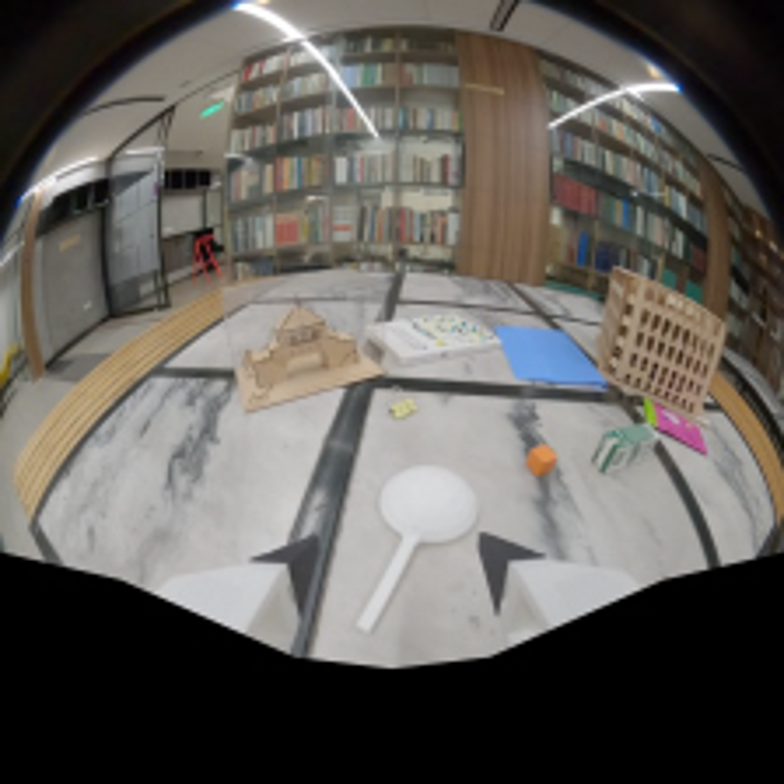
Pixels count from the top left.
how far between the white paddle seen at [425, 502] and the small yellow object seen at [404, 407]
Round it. Just about 0.19 m.
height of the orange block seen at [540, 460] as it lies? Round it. It's 0.03 m tall.
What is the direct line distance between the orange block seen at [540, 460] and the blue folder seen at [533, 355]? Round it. Close to 0.40 m.
